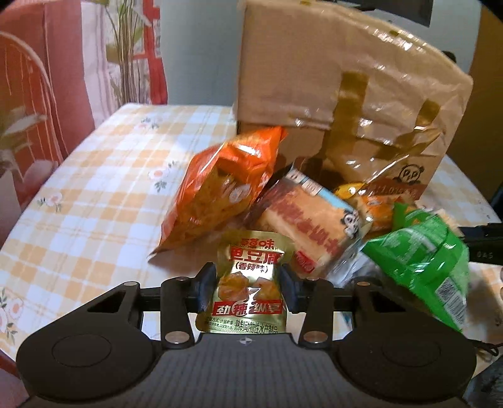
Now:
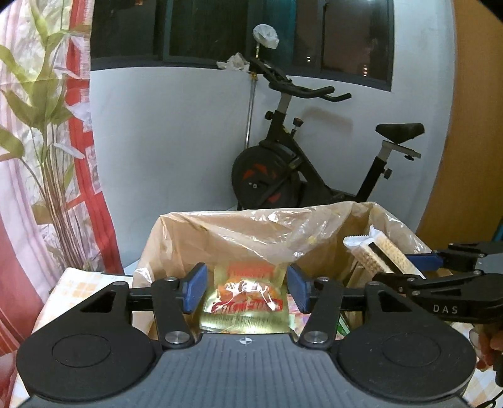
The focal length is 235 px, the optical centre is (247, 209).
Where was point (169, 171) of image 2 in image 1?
[217, 64]
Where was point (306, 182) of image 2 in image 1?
hidden
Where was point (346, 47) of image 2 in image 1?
out of view
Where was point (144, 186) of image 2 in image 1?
[193, 74]
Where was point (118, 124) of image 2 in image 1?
[174, 18]
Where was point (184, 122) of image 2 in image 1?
[234, 24]
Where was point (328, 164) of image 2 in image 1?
hidden
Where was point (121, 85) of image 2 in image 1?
out of view
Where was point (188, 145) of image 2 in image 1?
[236, 45]
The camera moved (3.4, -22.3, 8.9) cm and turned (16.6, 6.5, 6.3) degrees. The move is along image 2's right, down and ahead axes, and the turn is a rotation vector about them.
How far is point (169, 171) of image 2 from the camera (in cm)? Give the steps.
Match in image 1: (217, 64)
Lens distortion: too large to triangulate
Estimated depth ≈ 113.5 cm
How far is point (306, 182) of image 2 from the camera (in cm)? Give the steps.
Match in image 1: hidden, so can't triangulate
Estimated depth ≈ 126.5 cm
